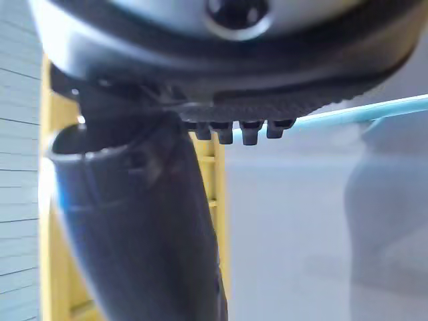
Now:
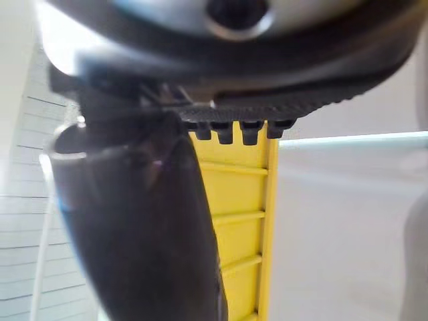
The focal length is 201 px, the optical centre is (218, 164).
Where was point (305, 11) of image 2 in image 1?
moved
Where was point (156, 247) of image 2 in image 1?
on the gripper
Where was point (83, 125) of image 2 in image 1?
on the gripper
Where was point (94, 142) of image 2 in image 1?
on the gripper
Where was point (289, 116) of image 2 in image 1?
on the gripper
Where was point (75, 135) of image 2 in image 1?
on the gripper
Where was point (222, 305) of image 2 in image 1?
on the gripper
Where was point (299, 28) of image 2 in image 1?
on the gripper
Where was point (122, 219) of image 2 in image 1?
on the gripper
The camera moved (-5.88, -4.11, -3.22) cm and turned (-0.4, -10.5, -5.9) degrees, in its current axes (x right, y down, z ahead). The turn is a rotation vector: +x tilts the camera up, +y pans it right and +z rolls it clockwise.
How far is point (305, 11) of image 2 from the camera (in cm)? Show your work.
Match in image 1: it moved, so can't triangulate
Estimated depth ≈ 5.0 cm
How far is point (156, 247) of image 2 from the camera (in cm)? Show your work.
Match in image 1: it moves with the camera, so can't triangulate
Estimated depth ≈ 5.4 cm
